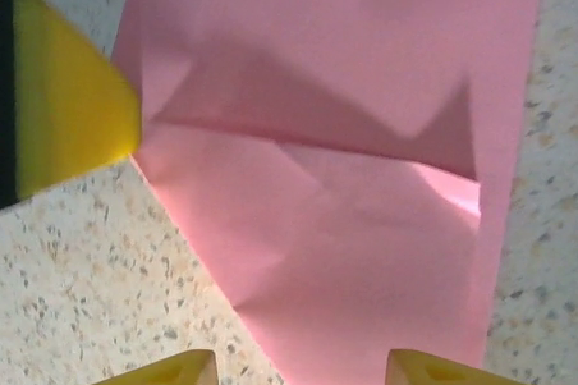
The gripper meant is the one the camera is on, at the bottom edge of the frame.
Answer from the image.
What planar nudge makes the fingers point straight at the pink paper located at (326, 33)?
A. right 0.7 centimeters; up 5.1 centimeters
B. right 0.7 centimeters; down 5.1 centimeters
A
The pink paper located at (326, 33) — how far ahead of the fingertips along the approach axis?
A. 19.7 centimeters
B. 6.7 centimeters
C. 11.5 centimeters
B
